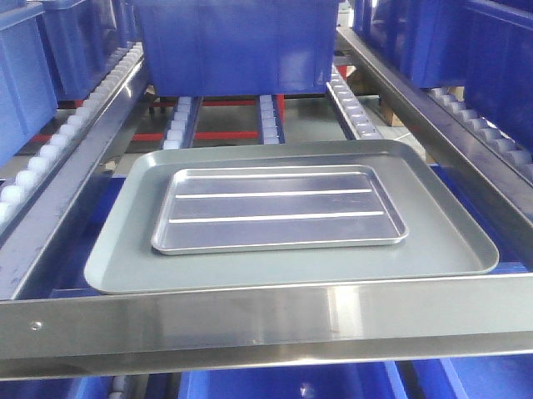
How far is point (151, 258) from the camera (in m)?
0.369
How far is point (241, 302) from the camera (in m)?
0.321
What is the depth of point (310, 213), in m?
0.418
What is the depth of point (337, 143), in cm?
53.1
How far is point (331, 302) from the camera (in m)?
0.325
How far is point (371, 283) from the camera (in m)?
0.319
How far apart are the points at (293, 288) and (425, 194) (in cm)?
22.0
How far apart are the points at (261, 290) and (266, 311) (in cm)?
2.2
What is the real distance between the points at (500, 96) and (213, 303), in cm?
52.6
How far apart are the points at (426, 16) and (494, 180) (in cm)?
40.1
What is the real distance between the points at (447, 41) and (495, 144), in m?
0.254
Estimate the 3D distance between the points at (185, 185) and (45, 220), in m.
0.145
